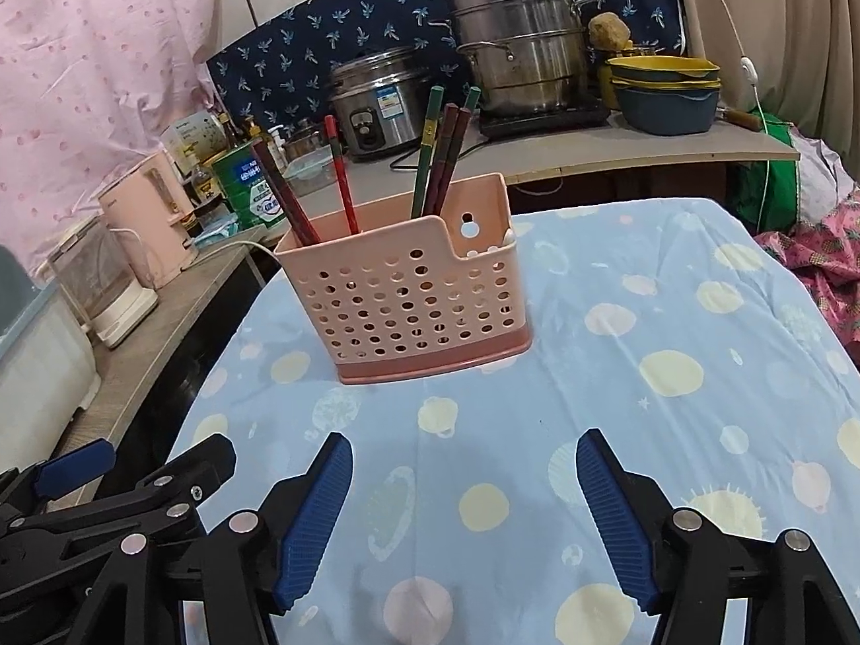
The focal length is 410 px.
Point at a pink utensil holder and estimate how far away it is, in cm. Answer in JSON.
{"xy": [397, 302], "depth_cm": 31.7}
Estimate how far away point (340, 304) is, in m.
0.32
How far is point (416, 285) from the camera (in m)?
0.31
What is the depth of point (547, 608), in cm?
19.7
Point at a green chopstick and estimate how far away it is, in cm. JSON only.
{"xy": [437, 90], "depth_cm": 20.5}
